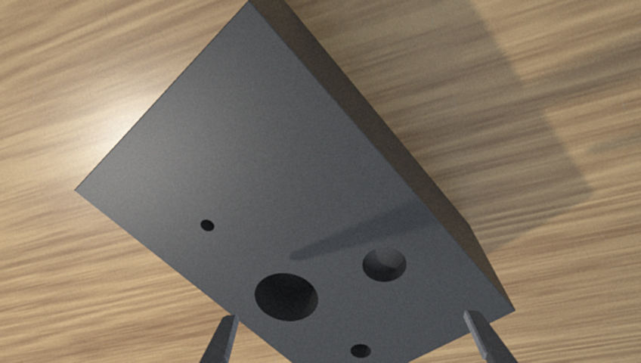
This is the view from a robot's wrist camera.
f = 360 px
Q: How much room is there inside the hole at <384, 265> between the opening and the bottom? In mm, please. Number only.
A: 8
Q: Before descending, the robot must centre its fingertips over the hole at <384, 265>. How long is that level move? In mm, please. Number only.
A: 18
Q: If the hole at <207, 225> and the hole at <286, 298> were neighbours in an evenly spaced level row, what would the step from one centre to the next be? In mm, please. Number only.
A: 57
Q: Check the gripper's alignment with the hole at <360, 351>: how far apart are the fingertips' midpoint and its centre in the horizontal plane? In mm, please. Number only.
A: 55
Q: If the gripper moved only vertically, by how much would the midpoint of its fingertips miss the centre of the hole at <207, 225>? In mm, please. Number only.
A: 74
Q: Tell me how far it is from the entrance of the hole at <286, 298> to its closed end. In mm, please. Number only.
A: 26
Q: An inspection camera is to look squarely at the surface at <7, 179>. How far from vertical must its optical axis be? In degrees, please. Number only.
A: 0
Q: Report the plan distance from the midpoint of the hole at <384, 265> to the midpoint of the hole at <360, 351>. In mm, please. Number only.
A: 62
